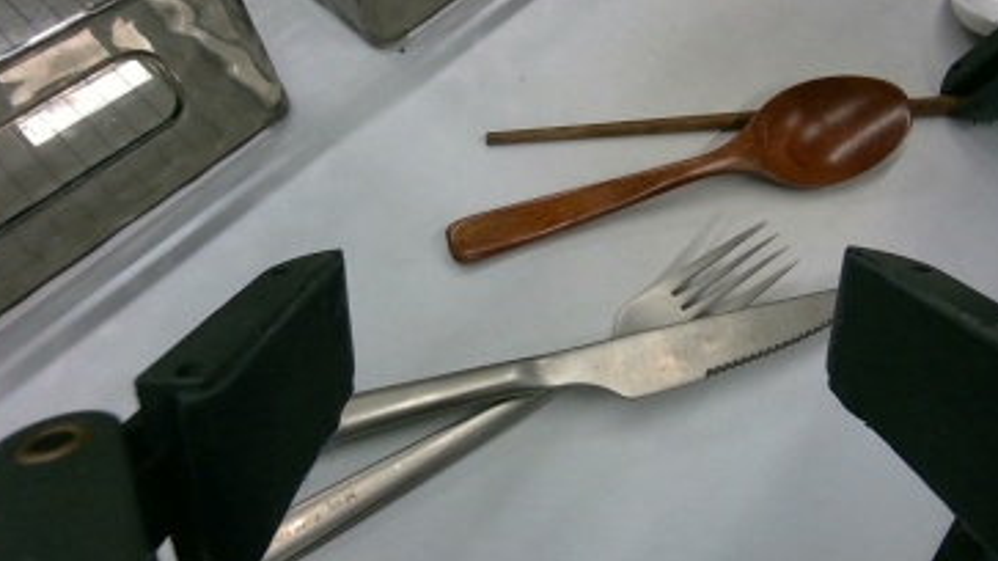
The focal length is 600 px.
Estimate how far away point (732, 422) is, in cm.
19.2
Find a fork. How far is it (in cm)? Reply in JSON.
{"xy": [691, 290], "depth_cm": 21.0}
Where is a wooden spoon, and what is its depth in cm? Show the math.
Pixel: (828, 127)
Edges: (452, 255), (909, 103)
Span in the image = √((909 − 452)² + (255 − 103)²) = 482 px
Actual span ≈ 18.2 cm
Depth = focal length × actual span / span in the image = 600 × 18.2 / 482 = 22.7 cm
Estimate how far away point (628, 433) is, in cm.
18.9
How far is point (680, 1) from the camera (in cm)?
27.0
